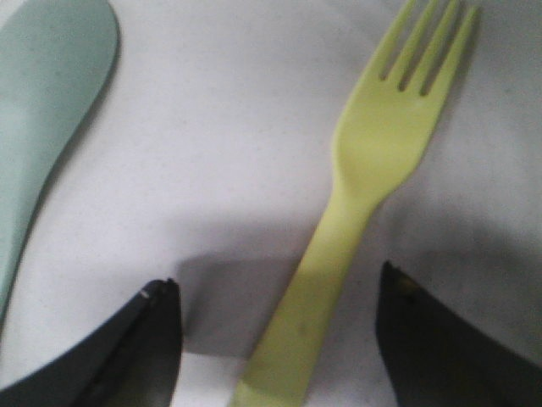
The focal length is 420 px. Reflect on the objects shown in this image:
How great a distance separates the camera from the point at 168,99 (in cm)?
13.1

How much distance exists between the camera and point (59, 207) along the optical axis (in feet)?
0.45

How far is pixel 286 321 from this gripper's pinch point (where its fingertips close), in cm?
1.0

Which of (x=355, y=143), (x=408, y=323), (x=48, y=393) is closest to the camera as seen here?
(x=48, y=393)

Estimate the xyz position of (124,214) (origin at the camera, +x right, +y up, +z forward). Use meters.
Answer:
(-0.047, -0.007, 0.136)

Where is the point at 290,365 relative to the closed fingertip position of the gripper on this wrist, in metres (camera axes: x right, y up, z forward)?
(0.004, -0.019, 0.007)

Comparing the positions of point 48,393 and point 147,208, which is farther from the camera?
point 147,208

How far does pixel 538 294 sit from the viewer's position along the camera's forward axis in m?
0.12

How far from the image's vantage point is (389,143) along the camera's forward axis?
11.9 cm

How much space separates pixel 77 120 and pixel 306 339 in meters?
0.09

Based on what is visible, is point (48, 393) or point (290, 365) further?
point (290, 365)

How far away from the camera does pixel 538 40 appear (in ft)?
0.39

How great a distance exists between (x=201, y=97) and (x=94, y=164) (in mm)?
41

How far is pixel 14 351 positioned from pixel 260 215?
0.10m

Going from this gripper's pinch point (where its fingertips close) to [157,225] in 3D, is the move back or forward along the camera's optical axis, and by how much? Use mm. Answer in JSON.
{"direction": "forward", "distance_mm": 18}

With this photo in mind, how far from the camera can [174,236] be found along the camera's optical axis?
13.5 cm

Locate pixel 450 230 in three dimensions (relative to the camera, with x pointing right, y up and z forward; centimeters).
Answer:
(5.4, -1.1, 12.4)

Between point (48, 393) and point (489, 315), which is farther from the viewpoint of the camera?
point (489, 315)

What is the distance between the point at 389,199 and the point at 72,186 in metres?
0.10

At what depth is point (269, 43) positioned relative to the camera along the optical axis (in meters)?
0.13

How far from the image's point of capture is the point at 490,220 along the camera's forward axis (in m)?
0.12

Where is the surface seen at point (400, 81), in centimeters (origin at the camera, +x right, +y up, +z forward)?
(3.7, 3.2, 11.9)

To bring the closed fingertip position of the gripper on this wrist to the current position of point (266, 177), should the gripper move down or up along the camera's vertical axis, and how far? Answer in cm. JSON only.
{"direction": "up", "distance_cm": 3.7}

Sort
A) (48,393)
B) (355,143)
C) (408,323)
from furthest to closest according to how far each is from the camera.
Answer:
(355,143), (408,323), (48,393)

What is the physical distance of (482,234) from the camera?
123mm

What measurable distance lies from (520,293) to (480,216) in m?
0.03
